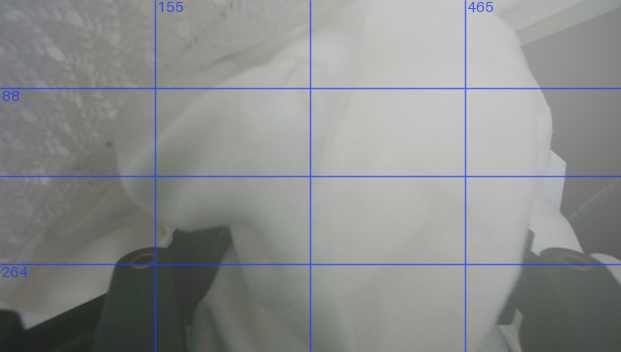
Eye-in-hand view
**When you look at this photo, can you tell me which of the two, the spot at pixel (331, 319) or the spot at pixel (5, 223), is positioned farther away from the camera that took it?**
The spot at pixel (5, 223).

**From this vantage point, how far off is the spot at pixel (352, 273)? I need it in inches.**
2.9 inches.

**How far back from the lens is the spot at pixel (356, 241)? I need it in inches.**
2.9 inches.

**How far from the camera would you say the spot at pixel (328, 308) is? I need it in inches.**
2.7 inches.

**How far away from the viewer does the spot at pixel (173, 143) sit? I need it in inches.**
3.0 inches.

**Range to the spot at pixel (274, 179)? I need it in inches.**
2.8 inches.

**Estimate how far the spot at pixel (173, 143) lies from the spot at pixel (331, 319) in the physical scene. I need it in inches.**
2.1 inches.

